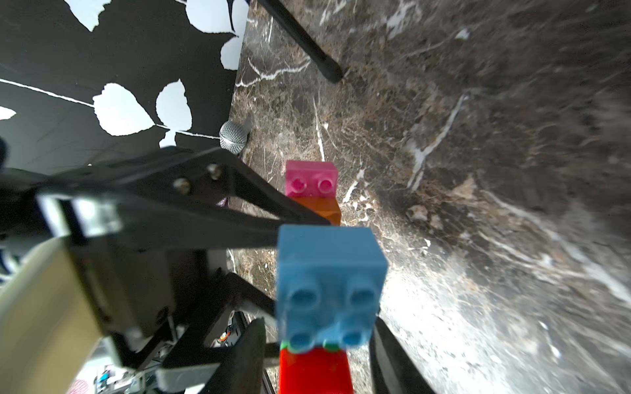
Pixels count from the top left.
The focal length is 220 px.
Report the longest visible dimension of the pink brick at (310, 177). 1.2 inches
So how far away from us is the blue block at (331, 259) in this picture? 2.5 inches
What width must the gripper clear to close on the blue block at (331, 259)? 1.2 inches
